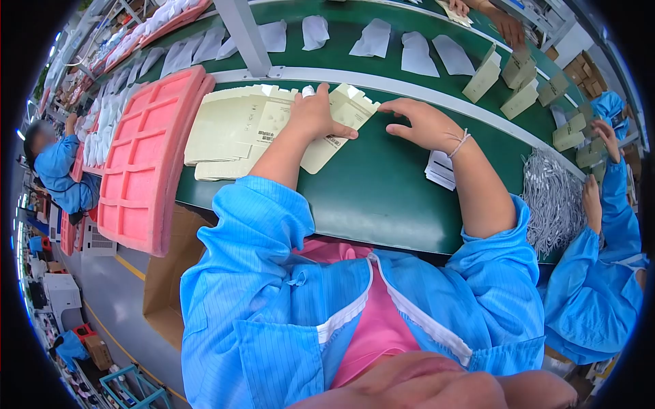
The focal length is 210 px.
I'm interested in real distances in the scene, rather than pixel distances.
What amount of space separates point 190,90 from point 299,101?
0.878 ft

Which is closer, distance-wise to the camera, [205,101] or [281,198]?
[281,198]

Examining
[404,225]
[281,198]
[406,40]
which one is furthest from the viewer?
[406,40]

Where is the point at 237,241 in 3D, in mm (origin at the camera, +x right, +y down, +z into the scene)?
(-133, 49, 262)

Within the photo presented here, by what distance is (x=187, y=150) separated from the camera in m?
0.336

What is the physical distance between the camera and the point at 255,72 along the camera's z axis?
367 mm

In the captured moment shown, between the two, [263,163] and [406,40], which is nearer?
[263,163]

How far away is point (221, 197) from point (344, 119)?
251 millimetres

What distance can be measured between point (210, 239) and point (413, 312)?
0.268 meters

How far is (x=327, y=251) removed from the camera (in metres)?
0.436

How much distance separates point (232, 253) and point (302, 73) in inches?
14.98

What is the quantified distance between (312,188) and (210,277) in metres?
0.218

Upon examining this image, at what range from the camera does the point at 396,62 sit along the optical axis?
386mm

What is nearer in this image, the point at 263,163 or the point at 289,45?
the point at 263,163

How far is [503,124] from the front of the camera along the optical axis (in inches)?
14.15

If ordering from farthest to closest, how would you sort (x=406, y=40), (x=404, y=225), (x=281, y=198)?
(x=406, y=40), (x=404, y=225), (x=281, y=198)

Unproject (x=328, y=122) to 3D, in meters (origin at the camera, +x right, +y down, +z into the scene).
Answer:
(-0.009, -0.133, 0.318)

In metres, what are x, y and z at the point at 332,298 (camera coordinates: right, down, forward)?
(-0.002, 0.111, 0.235)

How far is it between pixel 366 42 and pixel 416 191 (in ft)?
1.178

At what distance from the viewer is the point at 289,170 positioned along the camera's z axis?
289mm

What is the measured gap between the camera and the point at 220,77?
1.286ft

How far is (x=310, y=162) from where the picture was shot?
356mm

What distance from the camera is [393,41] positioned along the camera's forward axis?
0.375 metres
